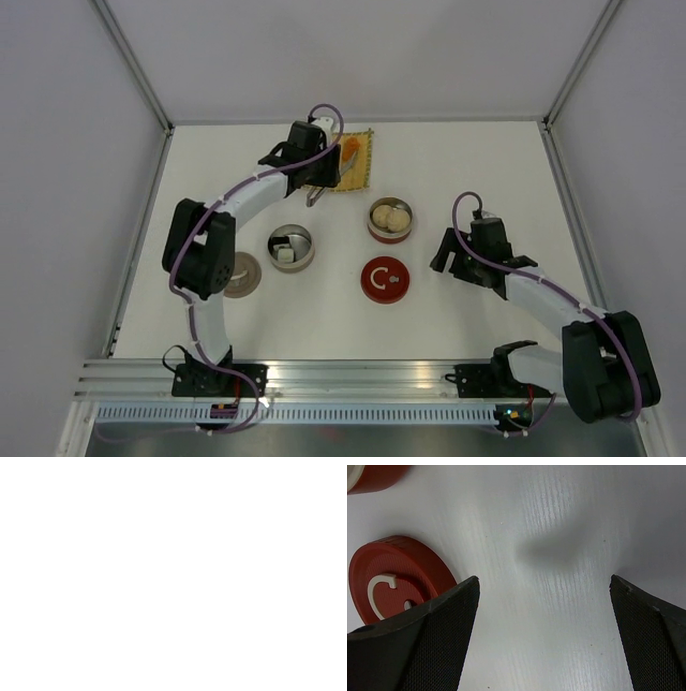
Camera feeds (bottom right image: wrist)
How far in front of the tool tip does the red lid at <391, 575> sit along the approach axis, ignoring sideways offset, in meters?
~0.035 m

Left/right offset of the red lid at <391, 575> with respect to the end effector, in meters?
Left 0.129 m

